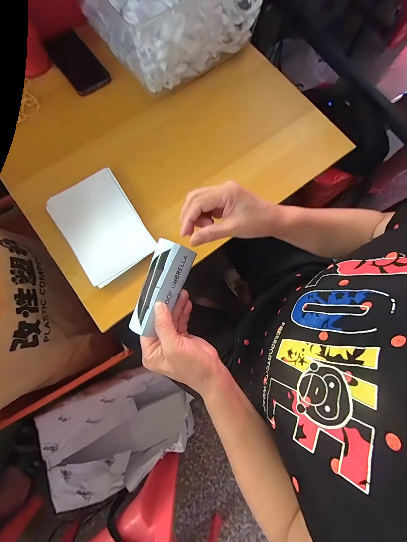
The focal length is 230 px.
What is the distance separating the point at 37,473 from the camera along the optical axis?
2.569ft

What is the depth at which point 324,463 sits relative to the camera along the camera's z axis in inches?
6.99

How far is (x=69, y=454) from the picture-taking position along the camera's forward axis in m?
0.658

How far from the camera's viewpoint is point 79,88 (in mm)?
467

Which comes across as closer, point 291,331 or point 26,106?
point 291,331

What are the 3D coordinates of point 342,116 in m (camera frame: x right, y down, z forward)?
(0.361, -0.404, 0.594)

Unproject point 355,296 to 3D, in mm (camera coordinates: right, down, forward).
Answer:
(146, 25, 220)

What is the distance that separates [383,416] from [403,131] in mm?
712

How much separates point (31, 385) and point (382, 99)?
107.9 cm

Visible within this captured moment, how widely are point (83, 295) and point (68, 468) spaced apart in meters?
0.630

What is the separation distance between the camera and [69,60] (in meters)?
0.473

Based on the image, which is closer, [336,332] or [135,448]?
[336,332]

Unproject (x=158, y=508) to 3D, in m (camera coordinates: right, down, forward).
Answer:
(-0.107, 0.567, 0.544)

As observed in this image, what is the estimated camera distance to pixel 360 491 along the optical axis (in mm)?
152

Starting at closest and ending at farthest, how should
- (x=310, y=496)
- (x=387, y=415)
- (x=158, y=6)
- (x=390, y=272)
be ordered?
(x=387, y=415)
(x=310, y=496)
(x=390, y=272)
(x=158, y=6)

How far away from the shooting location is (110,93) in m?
0.467

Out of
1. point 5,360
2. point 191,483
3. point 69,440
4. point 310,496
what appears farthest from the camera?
point 191,483

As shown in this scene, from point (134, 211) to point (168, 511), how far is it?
686 mm

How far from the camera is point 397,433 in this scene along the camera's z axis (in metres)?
0.146

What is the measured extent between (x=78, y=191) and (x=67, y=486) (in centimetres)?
79.5

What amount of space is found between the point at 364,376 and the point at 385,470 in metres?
0.055

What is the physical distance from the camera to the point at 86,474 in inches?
26.30

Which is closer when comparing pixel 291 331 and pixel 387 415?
pixel 387 415
